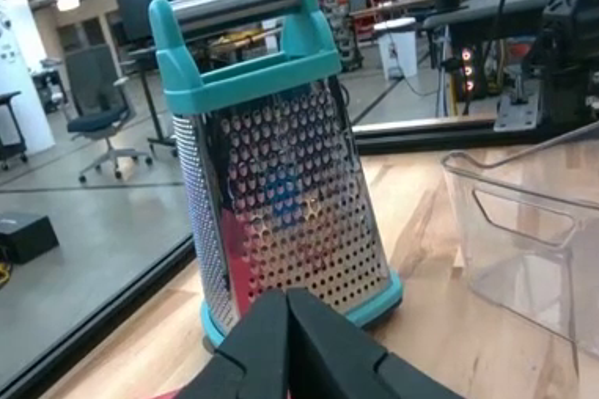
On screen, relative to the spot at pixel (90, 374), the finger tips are higher.
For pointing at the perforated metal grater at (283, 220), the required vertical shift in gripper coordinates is down.
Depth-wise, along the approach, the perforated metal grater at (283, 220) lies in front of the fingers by 0.217 m.
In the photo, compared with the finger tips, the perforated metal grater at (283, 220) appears higher.
